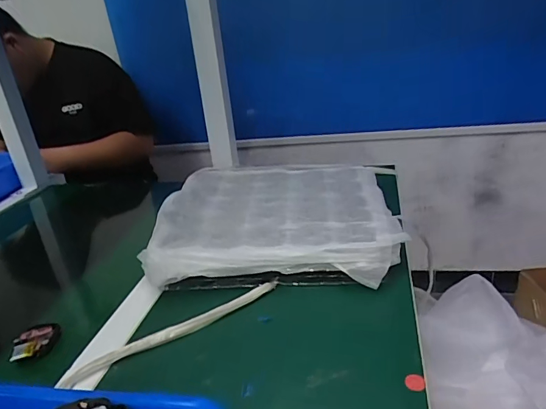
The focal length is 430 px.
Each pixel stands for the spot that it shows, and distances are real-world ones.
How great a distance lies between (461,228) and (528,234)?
0.17 metres

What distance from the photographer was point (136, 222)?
1.25 metres

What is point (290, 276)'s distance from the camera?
0.48 meters

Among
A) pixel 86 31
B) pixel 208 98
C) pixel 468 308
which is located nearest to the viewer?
pixel 468 308

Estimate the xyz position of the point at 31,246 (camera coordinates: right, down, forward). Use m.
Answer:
(-0.625, 0.108, 1.103)

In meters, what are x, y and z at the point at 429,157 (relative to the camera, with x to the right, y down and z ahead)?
(0.372, -0.112, 1.009)

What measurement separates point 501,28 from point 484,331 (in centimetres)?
43.8

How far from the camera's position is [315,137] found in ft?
3.40

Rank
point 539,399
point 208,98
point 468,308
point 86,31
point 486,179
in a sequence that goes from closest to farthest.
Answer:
point 539,399 < point 468,308 < point 208,98 < point 486,179 < point 86,31

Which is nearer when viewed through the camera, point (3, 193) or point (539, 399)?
point (539, 399)

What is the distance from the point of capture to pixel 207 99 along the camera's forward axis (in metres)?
0.73

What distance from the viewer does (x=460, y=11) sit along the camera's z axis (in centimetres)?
52.8

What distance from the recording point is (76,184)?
111.6 cm

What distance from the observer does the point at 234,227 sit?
0.53m

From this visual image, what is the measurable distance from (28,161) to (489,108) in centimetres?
93.1

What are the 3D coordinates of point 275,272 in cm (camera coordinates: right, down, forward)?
(0.3, 7.6, 48.0)

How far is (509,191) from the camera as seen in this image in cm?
102.9

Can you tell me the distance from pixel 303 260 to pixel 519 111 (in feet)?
2.12

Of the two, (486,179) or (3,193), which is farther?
(486,179)

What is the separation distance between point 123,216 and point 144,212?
6.0 cm

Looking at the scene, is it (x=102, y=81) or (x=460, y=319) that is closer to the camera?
(x=460, y=319)

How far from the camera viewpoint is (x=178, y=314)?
50.4cm

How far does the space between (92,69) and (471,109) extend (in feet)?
2.95
